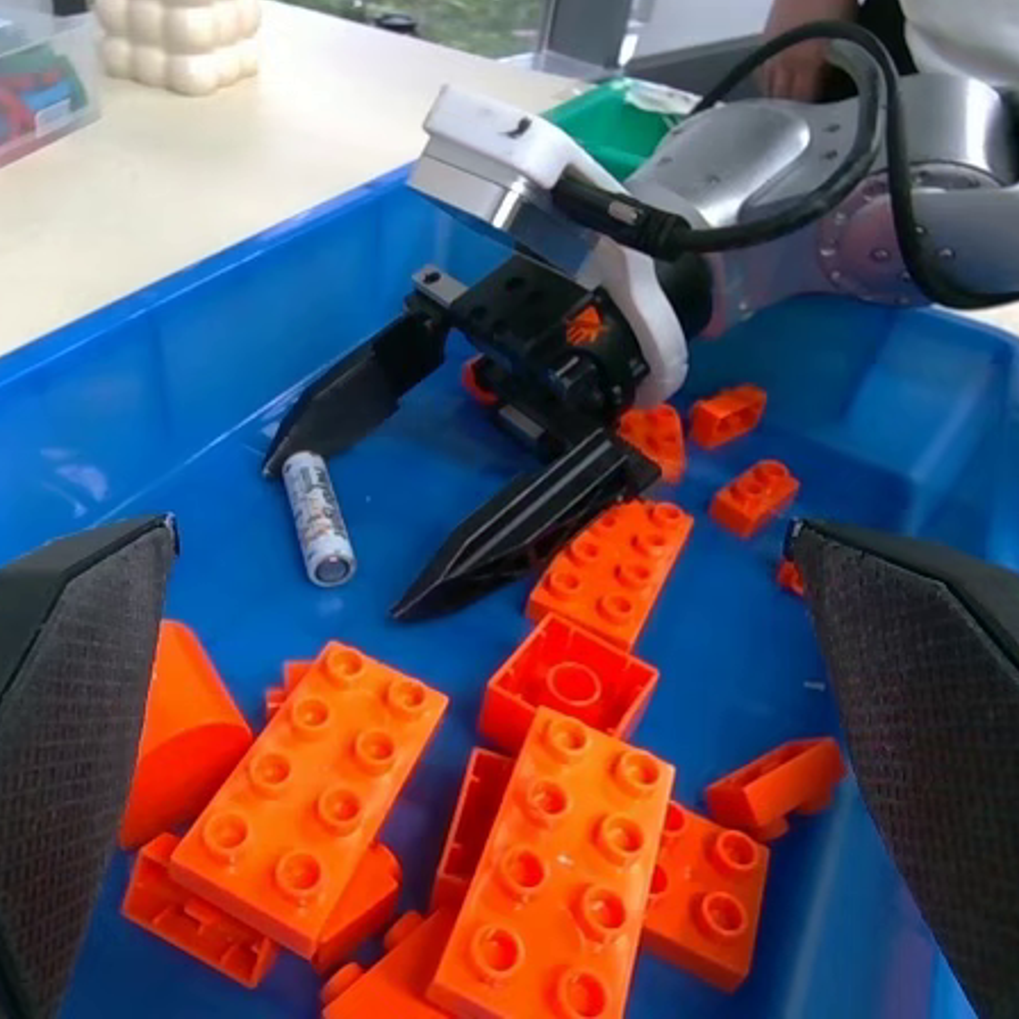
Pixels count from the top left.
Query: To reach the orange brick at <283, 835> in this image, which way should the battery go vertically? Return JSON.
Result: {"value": "down"}
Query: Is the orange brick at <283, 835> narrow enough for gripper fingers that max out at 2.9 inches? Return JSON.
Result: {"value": true}
